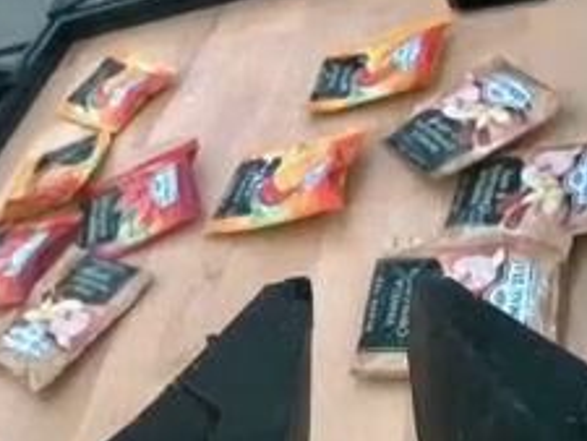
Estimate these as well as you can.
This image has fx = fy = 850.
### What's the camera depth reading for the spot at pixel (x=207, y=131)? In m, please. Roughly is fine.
around 0.48 metres

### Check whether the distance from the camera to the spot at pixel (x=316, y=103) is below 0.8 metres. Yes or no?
yes

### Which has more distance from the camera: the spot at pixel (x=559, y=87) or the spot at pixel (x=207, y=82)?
the spot at pixel (x=207, y=82)

